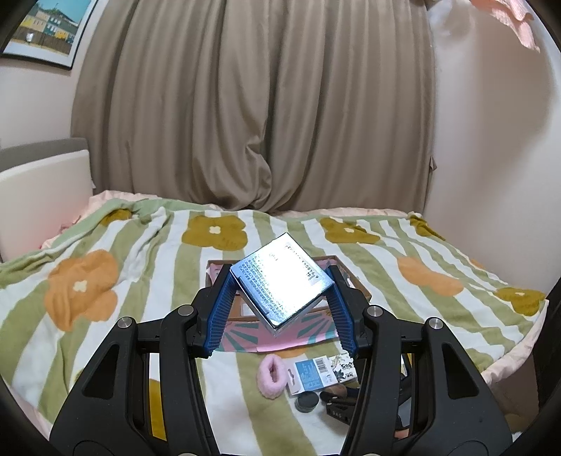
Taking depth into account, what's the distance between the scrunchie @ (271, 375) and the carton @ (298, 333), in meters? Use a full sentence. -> Measured in 3D, the distance from the scrunchie @ (271, 375) to the carton @ (298, 333) is 0.103 meters.
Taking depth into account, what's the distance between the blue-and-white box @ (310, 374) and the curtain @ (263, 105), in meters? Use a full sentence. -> Measured in 3D, the distance from the blue-and-white box @ (310, 374) to the curtain @ (263, 105) is 0.990 meters.
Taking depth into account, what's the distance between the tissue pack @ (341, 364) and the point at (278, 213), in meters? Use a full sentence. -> Measured in 3D, the distance from the tissue pack @ (341, 364) to the point at (278, 213) is 0.874 meters.
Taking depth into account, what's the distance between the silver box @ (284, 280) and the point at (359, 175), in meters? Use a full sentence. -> Measured in 3D, the distance from the silver box @ (284, 280) to the point at (359, 175) is 1.228 meters.
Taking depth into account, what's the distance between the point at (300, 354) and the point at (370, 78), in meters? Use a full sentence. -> Measured in 3D, the distance from the point at (300, 354) to the point at (370, 78) is 1.328 meters.
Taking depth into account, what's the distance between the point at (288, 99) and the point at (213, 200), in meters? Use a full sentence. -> Measured in 3D, the distance from the point at (288, 99) to the point at (213, 200) is 0.624 meters.
